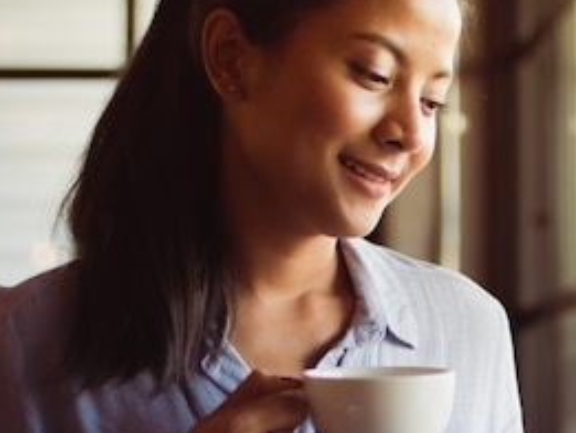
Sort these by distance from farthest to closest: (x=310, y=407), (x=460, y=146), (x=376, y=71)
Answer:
(x=460, y=146)
(x=376, y=71)
(x=310, y=407)

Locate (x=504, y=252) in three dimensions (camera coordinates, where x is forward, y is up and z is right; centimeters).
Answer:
(420, -10, 58)

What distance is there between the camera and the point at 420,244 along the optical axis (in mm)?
4324

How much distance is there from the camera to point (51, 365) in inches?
52.3

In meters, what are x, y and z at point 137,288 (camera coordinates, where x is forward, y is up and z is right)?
(1.37, -0.06, -0.13)

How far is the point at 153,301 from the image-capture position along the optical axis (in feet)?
4.47

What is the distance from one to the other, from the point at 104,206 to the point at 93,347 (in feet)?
0.53

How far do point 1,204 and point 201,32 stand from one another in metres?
3.15

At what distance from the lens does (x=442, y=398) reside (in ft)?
3.44

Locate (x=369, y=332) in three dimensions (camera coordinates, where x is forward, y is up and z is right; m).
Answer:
(1.44, -0.11, 0.07)

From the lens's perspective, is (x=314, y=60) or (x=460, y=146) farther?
(x=460, y=146)

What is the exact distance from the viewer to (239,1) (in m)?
1.41

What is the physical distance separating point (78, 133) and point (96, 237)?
10.5 feet

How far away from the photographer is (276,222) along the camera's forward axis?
142 centimetres

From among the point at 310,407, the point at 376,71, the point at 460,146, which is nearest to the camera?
the point at 310,407

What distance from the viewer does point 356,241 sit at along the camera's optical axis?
1.53 m

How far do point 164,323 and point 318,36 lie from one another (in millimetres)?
276

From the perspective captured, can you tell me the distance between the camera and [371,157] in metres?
1.30

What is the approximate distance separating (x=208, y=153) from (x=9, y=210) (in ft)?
10.3

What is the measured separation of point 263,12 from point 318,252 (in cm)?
23

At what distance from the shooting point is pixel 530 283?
13.2ft

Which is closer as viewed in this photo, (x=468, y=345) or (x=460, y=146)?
(x=468, y=345)
